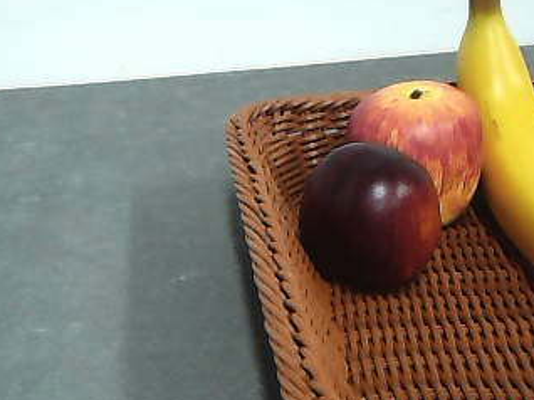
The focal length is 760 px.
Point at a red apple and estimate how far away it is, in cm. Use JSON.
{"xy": [425, 118], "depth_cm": 36.5}
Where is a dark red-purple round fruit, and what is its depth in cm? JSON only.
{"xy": [368, 205], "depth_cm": 32.8}
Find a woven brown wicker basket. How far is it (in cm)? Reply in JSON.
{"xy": [474, 395], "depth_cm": 29.5}
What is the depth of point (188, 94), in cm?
65.9
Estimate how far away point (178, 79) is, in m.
0.70
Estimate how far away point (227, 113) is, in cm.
61.4
